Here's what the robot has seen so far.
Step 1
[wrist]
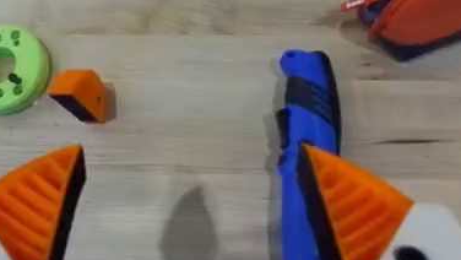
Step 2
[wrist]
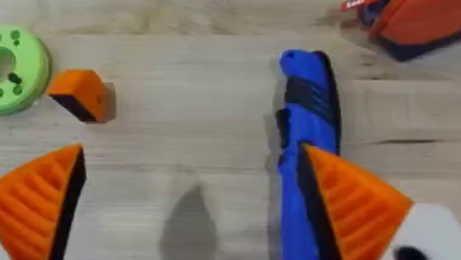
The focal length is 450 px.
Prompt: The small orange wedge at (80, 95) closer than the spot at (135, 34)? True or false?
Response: True.

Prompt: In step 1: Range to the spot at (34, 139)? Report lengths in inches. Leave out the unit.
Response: 16.4

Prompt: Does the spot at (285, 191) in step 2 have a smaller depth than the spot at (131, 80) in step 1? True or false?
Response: True.

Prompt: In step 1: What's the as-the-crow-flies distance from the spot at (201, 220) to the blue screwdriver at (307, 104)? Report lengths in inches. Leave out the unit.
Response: 5.4

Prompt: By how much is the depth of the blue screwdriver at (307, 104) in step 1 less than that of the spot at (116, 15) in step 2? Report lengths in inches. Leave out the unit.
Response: 2.3

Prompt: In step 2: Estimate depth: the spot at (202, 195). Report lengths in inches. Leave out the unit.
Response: 16.0

